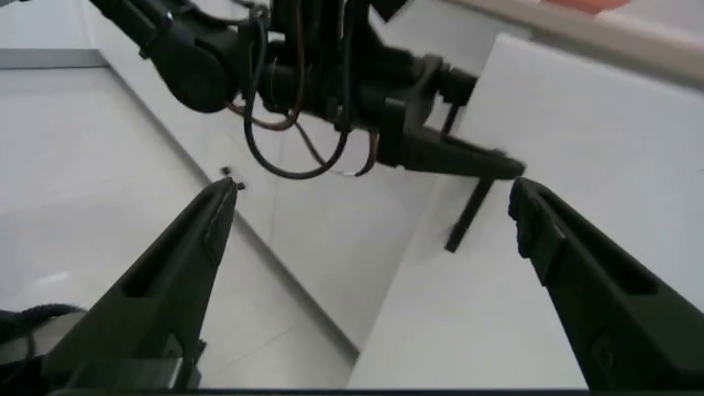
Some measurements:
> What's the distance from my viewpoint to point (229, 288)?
91.8 cm
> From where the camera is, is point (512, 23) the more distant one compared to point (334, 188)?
no
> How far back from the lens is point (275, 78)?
28.3 cm
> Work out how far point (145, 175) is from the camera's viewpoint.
119.1 cm
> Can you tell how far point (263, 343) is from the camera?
81.8 cm
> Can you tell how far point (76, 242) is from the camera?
95.5 cm
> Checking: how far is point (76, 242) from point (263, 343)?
58.8 cm
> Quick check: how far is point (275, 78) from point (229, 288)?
75.4 cm
